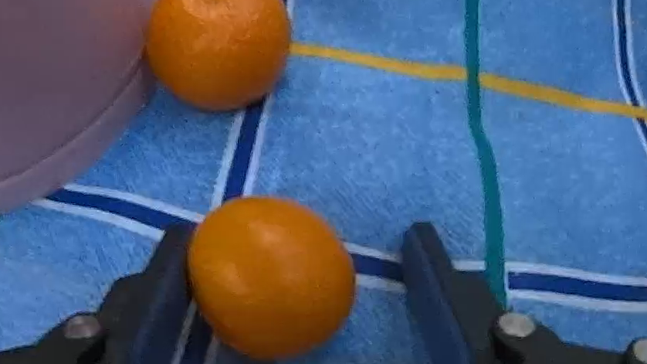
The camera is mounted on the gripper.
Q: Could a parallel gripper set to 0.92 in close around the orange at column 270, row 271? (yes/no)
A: no
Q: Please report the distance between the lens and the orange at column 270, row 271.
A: Somewhere near 3.6 in.
